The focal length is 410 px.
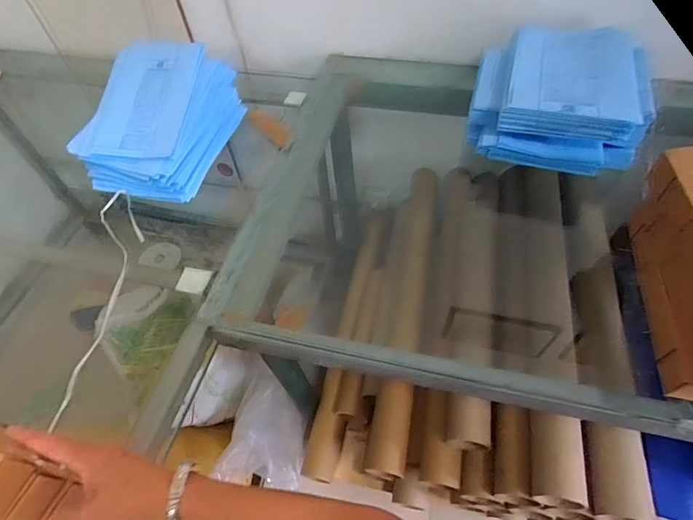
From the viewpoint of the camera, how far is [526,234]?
1079mm

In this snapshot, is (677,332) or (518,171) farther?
(518,171)

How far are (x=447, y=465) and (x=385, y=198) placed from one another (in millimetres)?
913

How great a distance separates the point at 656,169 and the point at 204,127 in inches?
32.75

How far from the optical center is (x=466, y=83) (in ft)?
3.214

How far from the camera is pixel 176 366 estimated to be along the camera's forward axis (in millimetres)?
660

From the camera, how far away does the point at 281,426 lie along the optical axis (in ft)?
3.653

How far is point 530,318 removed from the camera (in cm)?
95.9

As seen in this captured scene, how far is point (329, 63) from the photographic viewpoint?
106.0 centimetres

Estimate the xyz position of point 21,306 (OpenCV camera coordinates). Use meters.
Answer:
(-1.354, 0.193, 1.717)

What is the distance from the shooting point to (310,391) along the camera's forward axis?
3.836ft

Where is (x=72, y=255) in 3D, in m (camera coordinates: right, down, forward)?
(-1.226, -0.018, 1.845)

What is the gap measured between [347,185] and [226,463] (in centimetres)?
81.9

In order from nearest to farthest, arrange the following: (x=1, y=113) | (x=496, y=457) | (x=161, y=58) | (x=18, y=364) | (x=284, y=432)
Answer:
(x=496, y=457) < (x=161, y=58) < (x=284, y=432) < (x=1, y=113) < (x=18, y=364)

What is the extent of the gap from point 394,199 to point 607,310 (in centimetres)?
80.1

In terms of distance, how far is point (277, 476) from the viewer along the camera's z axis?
3.540 feet

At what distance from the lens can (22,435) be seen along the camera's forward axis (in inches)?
15.97

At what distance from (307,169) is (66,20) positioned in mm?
974

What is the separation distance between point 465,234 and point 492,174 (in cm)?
28.5

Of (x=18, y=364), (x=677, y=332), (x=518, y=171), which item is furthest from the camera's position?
(x=18, y=364)

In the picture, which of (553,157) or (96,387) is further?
(96,387)

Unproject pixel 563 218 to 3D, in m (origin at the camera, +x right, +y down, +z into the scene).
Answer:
(0.585, -0.111, 1.113)

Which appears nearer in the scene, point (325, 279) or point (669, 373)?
point (669, 373)
